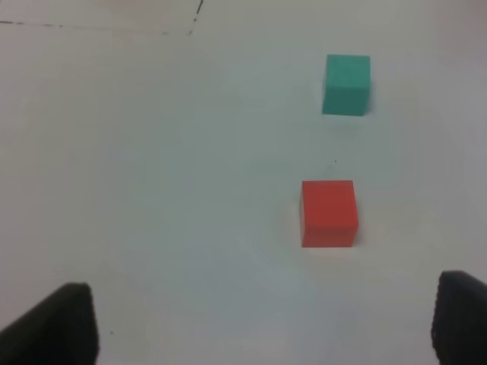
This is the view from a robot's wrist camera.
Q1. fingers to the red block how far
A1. around 24.3 centimeters

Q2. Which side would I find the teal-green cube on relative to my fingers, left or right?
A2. right

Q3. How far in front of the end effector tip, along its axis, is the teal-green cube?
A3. around 33.4 centimeters

